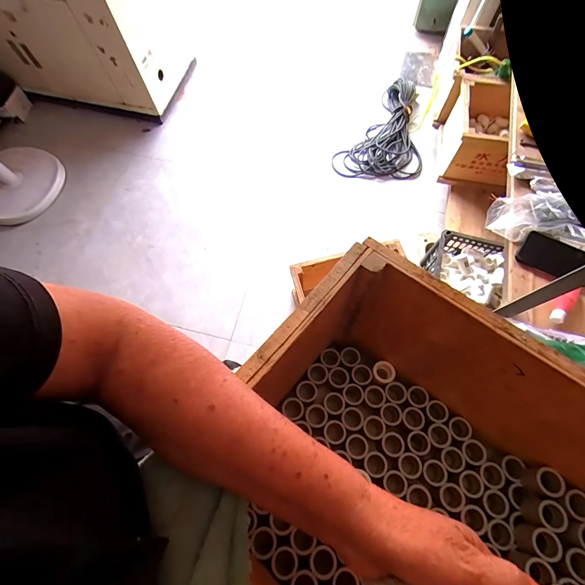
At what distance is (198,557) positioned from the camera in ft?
0.717

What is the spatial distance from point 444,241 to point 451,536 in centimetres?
104.5

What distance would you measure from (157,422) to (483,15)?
196.2cm

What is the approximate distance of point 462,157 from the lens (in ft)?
4.228

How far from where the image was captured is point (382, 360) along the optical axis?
0.510m

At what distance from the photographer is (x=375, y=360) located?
519mm

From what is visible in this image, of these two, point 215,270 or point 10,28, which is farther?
point 10,28

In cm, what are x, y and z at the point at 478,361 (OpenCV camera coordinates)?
(20.6, 7.6, 35.6)

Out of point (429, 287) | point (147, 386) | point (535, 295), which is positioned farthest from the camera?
point (535, 295)

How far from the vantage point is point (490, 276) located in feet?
3.585

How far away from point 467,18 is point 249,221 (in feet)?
4.377

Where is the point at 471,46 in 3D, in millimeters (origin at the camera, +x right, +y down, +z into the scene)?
(764, -1050, 1373)

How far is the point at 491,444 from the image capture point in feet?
1.501

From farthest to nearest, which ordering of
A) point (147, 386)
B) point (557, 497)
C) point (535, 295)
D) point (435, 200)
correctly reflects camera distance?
point (435, 200)
point (535, 295)
point (557, 497)
point (147, 386)

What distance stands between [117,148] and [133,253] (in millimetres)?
694

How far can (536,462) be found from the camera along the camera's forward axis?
0.420m

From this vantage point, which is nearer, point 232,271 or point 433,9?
point 232,271

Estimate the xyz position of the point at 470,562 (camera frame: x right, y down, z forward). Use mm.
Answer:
(105, 158, 189)

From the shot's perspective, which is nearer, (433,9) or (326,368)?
(326,368)

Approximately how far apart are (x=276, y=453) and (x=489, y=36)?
72.47 inches

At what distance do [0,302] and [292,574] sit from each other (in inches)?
16.45

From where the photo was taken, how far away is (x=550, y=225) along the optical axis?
2.590ft

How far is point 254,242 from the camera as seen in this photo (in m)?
1.666
